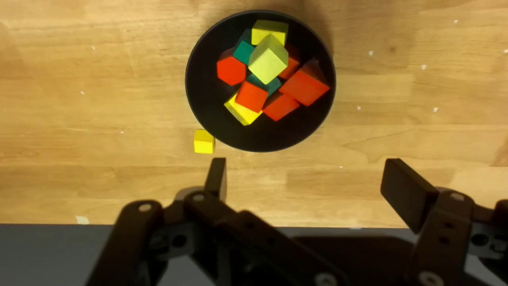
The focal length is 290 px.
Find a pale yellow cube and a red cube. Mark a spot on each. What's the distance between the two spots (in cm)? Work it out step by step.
Pale yellow cube: at (267, 67), depth ≈ 31.0 cm
Red cube: at (231, 72), depth ≈ 35.6 cm
Gap across the image ≈ 4.3 cm
Depth gap = 35.6 − 31.0 = 4.6 cm
Distance = √(gap across the image² + depth gap²) = √(4.3² + 4.6²) = 6.3 cm
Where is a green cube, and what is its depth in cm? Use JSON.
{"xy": [243, 52], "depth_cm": 33.6}
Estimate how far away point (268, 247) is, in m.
0.08
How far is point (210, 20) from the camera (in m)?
0.35
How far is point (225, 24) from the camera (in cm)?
30.9
